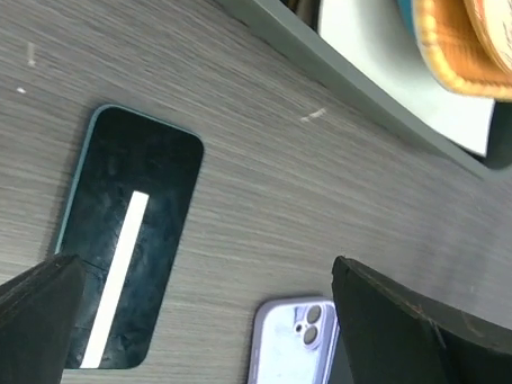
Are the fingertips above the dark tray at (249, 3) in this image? no
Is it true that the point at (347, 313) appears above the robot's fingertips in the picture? no
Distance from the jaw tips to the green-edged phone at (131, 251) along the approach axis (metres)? 0.060 m
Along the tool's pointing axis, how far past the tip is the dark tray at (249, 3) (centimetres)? 12.5 cm
